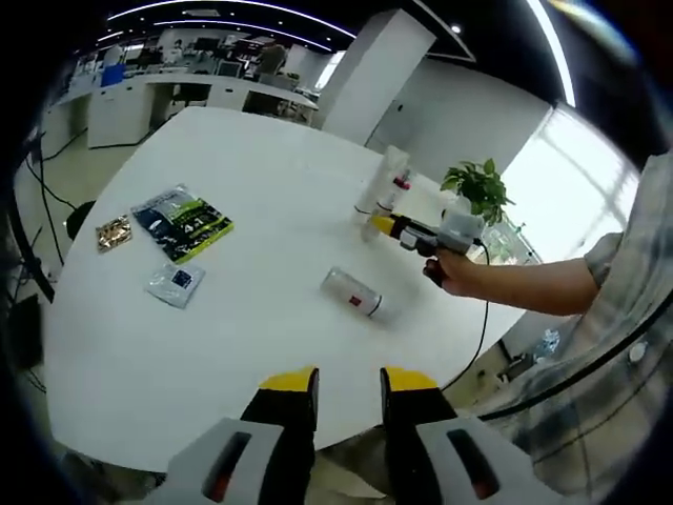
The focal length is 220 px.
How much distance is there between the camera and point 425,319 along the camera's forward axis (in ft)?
1.220

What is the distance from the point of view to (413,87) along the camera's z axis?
2.564 meters

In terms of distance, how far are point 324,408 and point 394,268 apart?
0.300m

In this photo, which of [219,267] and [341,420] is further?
[219,267]

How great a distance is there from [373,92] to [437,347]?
2924 millimetres

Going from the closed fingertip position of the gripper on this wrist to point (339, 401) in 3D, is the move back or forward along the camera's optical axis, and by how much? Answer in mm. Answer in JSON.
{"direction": "forward", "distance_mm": 86}

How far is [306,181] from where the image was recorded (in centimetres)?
51.1

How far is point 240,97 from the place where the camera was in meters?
1.475

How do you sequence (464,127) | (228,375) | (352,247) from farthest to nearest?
(464,127), (352,247), (228,375)

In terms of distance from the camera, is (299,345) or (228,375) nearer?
(228,375)

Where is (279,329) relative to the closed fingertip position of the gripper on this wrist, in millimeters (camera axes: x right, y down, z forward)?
(-73, 21, 113)

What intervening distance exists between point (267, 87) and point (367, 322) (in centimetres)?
291.6

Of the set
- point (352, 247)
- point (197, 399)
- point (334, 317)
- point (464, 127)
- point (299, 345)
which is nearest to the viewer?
point (197, 399)

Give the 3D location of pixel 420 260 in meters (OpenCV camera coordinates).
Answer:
(0.176, -0.015, 0.510)

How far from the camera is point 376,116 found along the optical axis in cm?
245.0

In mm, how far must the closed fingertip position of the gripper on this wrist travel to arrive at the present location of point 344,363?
138

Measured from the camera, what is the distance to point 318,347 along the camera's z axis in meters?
0.245

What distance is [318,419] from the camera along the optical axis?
18.6cm

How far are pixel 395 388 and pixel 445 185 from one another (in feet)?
4.208

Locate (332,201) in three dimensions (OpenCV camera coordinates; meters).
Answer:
(-0.031, -0.150, 0.499)

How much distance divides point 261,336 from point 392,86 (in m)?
3.100

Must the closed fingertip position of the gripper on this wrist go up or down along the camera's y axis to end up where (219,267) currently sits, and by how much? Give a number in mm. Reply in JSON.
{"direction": "up", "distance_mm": 49}

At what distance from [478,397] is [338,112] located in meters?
3.242

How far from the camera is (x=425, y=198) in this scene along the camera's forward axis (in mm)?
977

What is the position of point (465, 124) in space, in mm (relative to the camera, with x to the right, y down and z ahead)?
(1530, -1820, 2117)

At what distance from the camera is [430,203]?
957 mm
